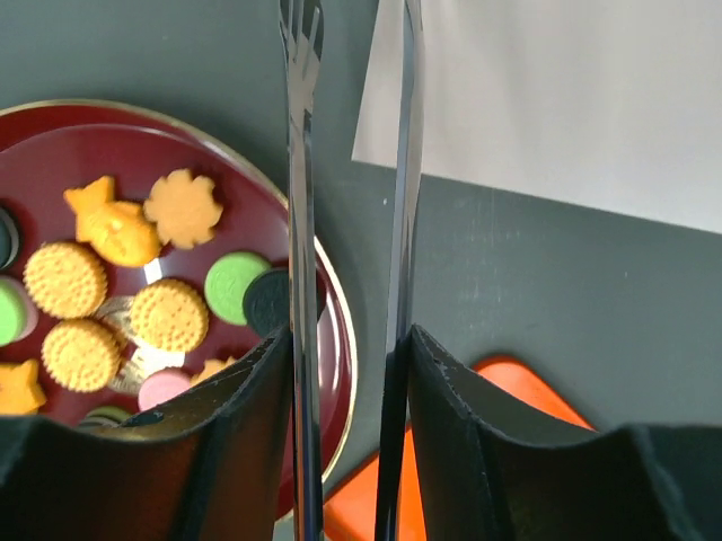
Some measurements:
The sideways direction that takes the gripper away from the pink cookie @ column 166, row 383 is right.
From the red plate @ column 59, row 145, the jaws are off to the right as seen in the photo.
